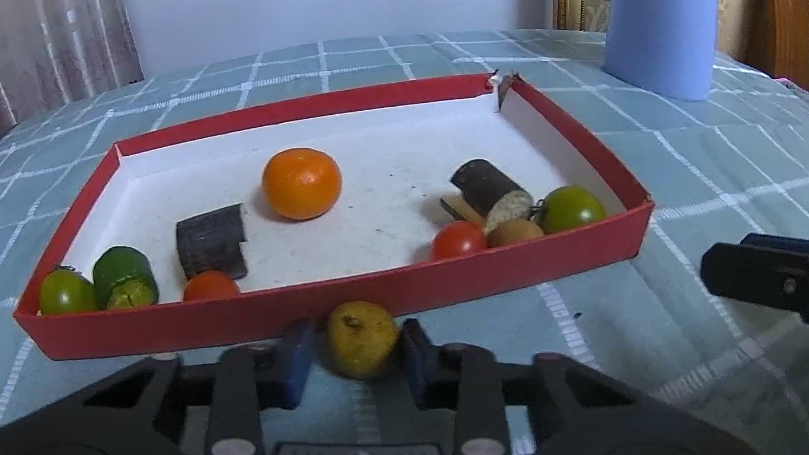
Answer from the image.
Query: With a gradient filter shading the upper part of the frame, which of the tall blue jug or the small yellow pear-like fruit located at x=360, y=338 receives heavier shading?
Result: The tall blue jug.
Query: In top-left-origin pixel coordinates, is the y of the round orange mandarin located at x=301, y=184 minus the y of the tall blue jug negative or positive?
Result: Positive.
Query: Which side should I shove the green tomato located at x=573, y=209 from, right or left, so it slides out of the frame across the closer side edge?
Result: Left.
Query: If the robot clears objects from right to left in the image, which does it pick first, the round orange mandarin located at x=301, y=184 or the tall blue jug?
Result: The tall blue jug.
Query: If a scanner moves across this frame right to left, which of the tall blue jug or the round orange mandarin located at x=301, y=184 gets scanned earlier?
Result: The tall blue jug.
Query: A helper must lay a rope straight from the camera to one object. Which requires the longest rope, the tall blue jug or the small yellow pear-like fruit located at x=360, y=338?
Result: The tall blue jug.
